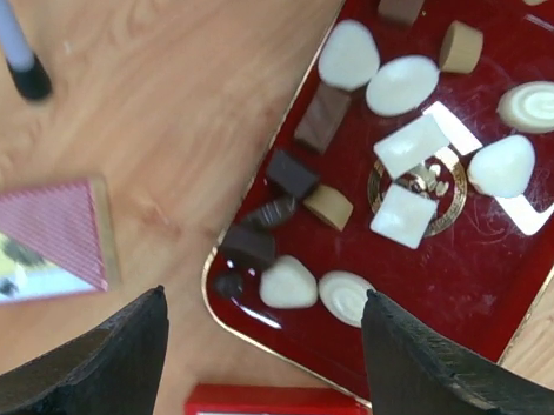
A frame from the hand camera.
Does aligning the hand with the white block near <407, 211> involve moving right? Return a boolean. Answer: True
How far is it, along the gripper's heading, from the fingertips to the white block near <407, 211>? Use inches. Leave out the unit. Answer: 4
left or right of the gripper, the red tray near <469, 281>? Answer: right
